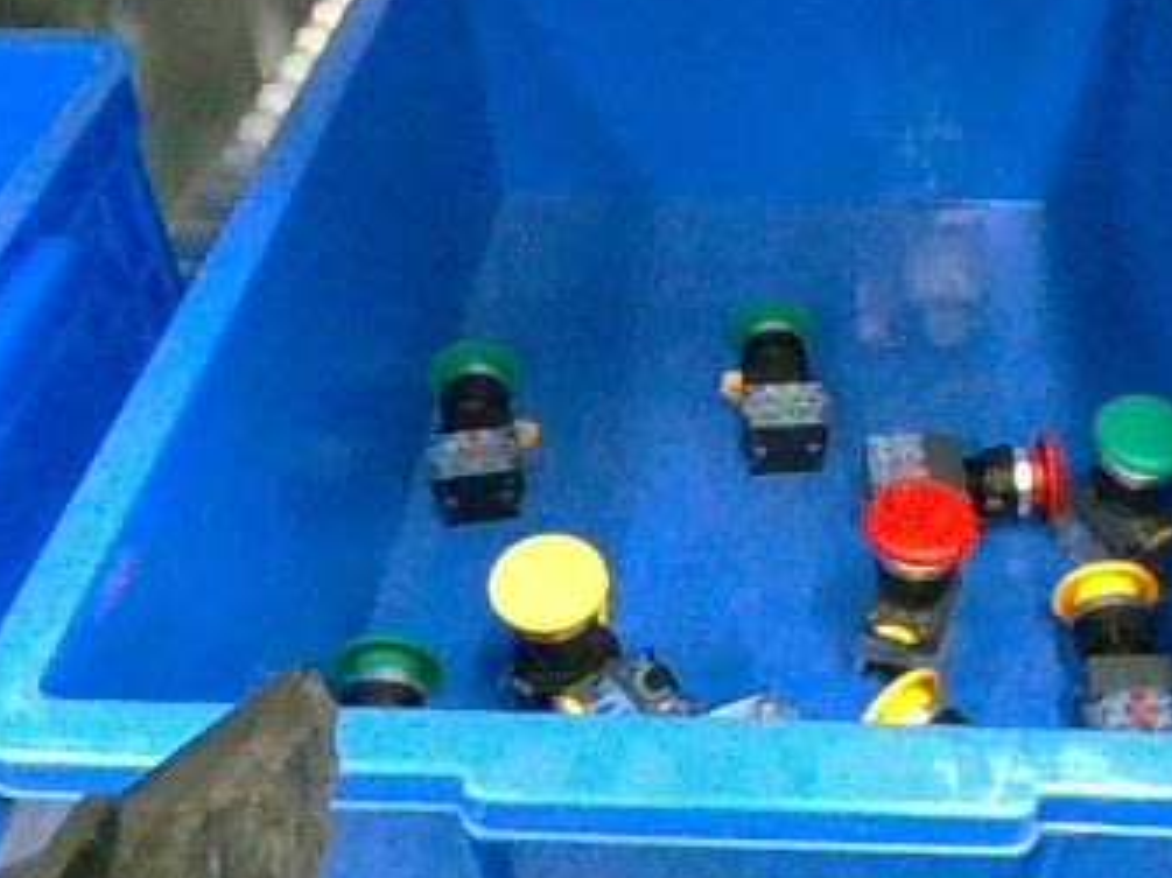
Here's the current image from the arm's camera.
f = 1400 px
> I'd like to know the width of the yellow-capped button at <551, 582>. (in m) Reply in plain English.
From the image, the width of the yellow-capped button at <551, 582> is estimated at 0.041 m.
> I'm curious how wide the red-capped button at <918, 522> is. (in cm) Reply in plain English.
Side to side, the width of the red-capped button at <918, 522> is about 4.2 cm.
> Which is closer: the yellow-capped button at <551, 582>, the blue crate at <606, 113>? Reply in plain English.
Of the yellow-capped button at <551, 582> and the blue crate at <606, 113>, the shallower in depth is the yellow-capped button.
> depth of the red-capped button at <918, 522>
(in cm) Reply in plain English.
The red-capped button at <918, 522> sits 50.3 cm from the camera.
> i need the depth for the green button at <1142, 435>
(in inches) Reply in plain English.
In camera coordinates, the green button at <1142, 435> has a depth of 20.5 in.
